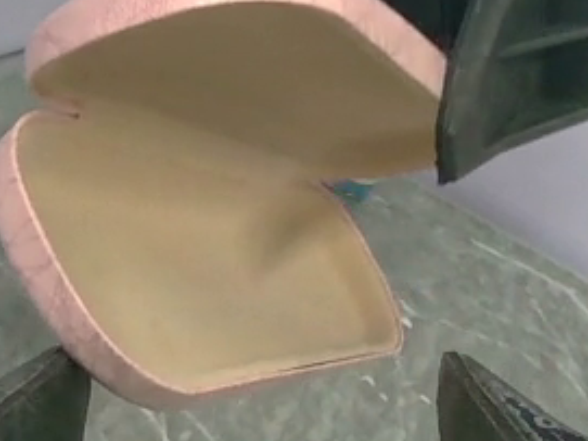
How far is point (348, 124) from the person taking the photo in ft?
0.661

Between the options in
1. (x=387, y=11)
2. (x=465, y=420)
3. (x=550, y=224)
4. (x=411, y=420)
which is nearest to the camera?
(x=465, y=420)

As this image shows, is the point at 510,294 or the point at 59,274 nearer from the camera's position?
the point at 59,274

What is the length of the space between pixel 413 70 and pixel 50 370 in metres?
0.097

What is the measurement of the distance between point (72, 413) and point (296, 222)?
0.320 feet

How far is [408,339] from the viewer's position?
2.021ft

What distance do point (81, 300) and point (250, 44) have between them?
5.7 cm

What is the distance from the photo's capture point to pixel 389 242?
0.711 metres

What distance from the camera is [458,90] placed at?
0.189 m

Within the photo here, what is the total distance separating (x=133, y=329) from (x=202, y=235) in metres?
0.047

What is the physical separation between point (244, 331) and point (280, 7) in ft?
0.227

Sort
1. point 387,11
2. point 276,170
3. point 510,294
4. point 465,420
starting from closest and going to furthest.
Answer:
point 465,420 → point 387,11 → point 276,170 → point 510,294

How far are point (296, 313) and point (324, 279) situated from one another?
0.021 metres

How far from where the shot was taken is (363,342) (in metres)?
0.216

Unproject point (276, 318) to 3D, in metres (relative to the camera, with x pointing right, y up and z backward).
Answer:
(-0.004, -0.023, -0.196)

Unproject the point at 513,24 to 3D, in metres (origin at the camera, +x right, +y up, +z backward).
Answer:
(0.052, 0.046, -0.205)

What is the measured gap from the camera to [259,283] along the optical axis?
20.0cm

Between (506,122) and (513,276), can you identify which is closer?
(506,122)

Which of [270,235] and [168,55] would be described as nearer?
[168,55]

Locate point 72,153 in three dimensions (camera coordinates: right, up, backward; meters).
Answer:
(-0.042, 0.013, -0.164)

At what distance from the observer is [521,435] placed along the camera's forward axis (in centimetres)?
10.1

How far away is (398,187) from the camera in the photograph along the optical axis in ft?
2.577

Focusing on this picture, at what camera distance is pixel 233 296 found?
0.620ft
